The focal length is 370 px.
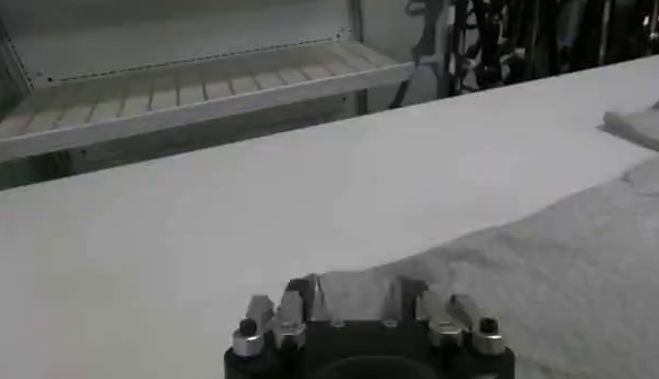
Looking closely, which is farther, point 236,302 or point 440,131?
point 440,131

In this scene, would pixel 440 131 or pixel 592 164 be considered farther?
pixel 440 131

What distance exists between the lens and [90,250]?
0.938 ft

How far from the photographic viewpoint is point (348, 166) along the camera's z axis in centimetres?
36.4

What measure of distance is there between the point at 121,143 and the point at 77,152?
0.116m

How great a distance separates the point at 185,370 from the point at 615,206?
325mm

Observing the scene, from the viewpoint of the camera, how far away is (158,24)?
978mm

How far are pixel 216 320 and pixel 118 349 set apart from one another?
0.184 feet

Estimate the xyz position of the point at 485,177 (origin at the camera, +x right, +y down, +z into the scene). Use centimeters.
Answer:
(14.3, -1.0, 33.0)

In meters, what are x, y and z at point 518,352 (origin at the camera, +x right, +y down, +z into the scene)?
(0.099, 0.085, 0.185)

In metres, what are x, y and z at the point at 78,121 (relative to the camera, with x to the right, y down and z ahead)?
(-0.498, -0.134, 0.728)

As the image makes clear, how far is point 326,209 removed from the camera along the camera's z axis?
0.308m

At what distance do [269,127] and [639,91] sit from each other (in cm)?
92.6

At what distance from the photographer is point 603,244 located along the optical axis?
24.6cm

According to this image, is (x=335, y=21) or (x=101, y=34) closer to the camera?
(x=101, y=34)

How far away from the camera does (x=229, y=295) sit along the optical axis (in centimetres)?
23.7

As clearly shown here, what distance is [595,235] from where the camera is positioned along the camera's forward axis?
0.254 m

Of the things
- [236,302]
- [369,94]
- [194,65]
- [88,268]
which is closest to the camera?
[236,302]

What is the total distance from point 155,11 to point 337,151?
847mm

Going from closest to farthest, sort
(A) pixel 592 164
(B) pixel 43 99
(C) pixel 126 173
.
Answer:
(A) pixel 592 164, (C) pixel 126 173, (B) pixel 43 99

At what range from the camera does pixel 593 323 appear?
7.68 inches

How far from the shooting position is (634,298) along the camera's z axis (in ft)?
0.679

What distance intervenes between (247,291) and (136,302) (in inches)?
2.89
